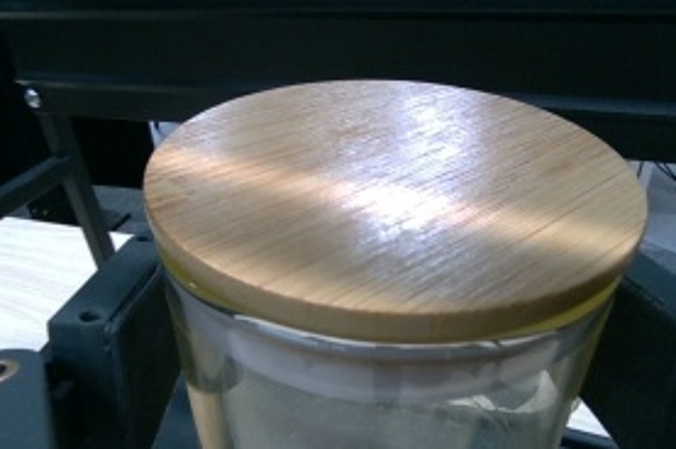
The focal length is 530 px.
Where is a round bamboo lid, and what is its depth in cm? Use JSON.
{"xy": [403, 213], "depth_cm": 6.3}
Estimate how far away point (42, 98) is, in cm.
25.1
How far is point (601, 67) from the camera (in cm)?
16.4
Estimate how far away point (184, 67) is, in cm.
21.7
